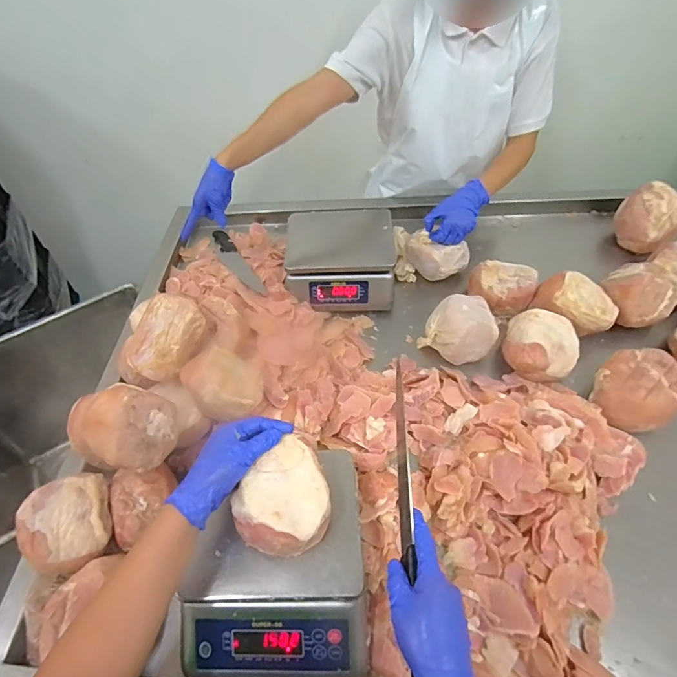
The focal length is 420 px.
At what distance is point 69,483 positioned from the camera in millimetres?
560

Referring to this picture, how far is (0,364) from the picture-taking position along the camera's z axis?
1148mm

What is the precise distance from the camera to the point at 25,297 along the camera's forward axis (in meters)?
1.370

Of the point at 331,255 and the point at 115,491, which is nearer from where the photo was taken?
the point at 115,491

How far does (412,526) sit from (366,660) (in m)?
0.189

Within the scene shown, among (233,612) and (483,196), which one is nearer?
(233,612)

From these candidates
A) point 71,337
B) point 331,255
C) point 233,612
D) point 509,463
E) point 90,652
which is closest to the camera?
point 90,652

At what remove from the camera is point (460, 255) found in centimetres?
93.3

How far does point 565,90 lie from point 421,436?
1.378 meters

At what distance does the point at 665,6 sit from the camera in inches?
53.00

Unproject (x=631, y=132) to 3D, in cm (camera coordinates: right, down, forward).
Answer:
(93.1, -65.8, 150.1)

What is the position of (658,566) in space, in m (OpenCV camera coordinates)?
(0.433, 0.314, 0.610)

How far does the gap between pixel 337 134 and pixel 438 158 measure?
53.9 cm

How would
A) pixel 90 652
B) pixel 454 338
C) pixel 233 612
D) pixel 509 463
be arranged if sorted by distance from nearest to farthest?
pixel 90 652 < pixel 233 612 < pixel 509 463 < pixel 454 338

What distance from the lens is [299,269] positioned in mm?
877

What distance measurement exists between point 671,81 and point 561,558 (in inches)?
59.97

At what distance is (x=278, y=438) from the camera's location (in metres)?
0.509

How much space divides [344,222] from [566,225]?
1.843 ft

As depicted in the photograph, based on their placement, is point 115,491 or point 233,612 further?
point 115,491

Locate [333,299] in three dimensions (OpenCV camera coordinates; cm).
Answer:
(-1.6, -8.1, 90.1)

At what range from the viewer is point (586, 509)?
2.017 feet

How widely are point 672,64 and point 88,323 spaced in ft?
6.316

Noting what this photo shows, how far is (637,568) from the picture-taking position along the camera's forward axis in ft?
2.007
